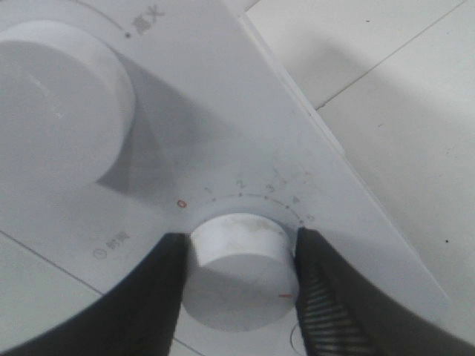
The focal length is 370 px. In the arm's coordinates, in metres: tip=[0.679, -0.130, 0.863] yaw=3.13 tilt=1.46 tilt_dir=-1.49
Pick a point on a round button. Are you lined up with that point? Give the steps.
Round button: pixel (68, 98)
Going straight down, the gripper lands at: (238, 259)
Gap right in the image ≈ 0.006 m (measured parallel to the ground, though from here the point appears left of the landing spot)
Gap up in the image ≈ -0.011 m (measured parallel to the ground, though from here the point appears above the landing spot)
Image right, in the arm's axes = (cos(yaw), sin(yaw)) = (cos(3.13), sin(3.13)) = (-1.000, 0.012)
Image up, in the arm's axes = (-sin(yaw), cos(yaw)) = (-0.012, -1.000)
Move = gap right × image right + gap up × image up = 0.006 × (-1.000, 0.012) + (-0.011) × (-0.012, -1.000) = (-0.006, 0.011) m
Goal = tip + move = (0.679, -0.130) + (-0.006, 0.011) = (0.673, -0.119) m
Distance to move = √((-0.006)² + 0.011²) = 0.013 m
Lined up (within 0.02 m)? 0.013 < 0.02, so yes
